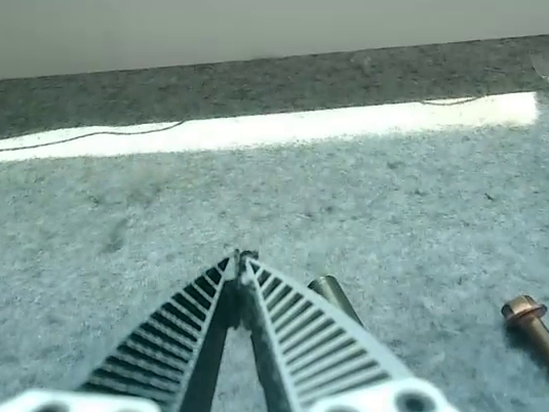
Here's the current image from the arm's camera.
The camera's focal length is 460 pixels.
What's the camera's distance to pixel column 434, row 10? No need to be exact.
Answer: 43 cm
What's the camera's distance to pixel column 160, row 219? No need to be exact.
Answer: 29 cm
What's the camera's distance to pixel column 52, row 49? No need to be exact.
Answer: 42 cm
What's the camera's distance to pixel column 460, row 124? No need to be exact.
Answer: 35 cm
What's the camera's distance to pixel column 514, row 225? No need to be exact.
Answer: 28 cm
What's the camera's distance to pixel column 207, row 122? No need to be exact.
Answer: 37 cm
